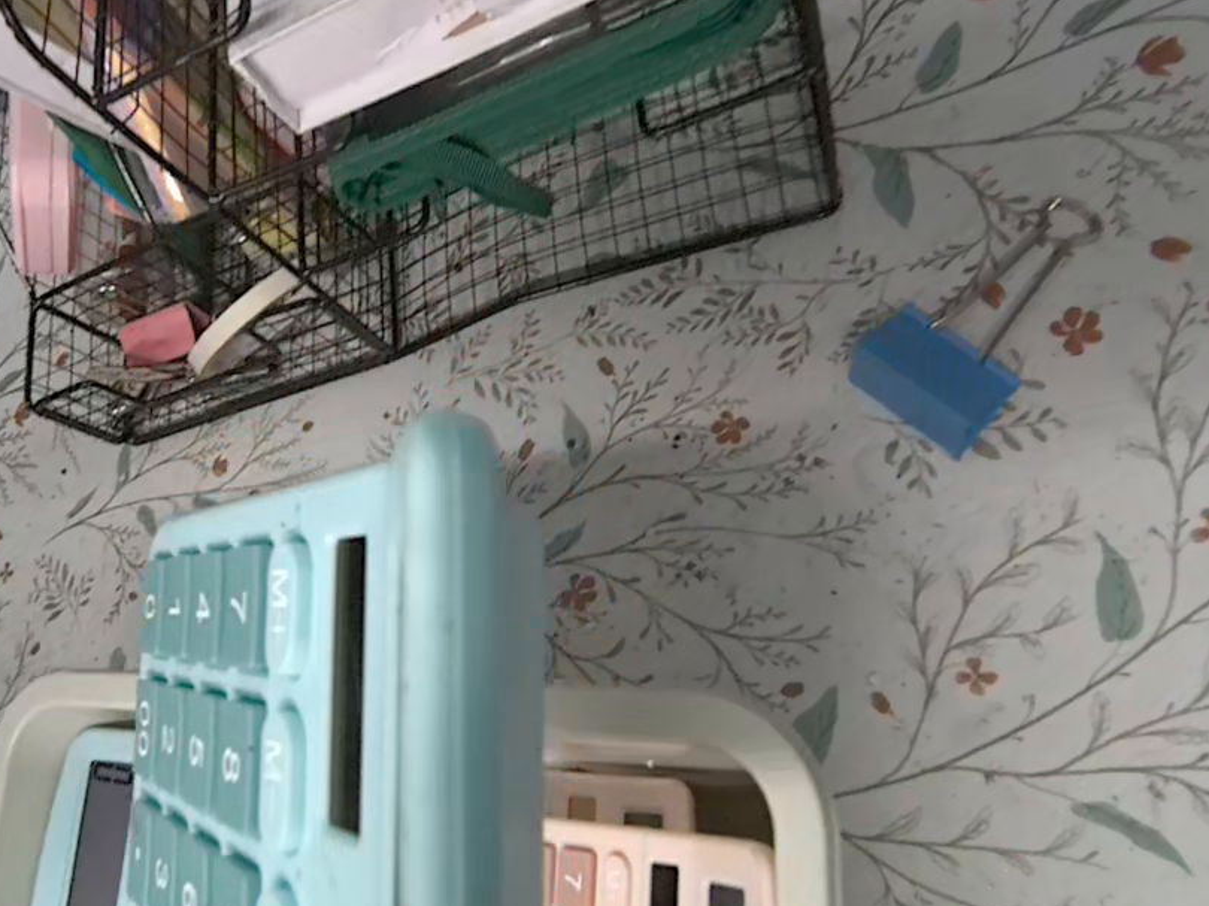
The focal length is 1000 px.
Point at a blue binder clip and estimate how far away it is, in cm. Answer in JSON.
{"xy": [939, 381], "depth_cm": 36.8}
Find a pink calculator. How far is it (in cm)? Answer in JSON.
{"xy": [660, 903], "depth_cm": 29.3}
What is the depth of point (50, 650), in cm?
57.9
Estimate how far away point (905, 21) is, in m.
0.429
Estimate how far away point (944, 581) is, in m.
0.368
